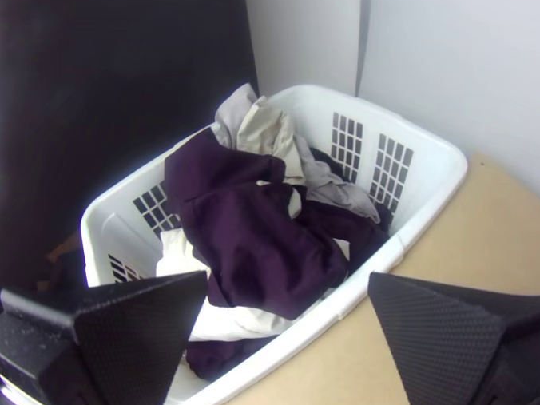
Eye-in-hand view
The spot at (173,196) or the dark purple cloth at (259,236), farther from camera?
the spot at (173,196)

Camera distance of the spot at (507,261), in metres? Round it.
0.25 m

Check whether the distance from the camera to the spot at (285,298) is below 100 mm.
no

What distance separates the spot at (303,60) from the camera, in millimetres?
843 mm

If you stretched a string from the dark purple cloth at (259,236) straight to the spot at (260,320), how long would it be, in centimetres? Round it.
9 cm

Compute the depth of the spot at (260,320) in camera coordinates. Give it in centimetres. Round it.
26 cm

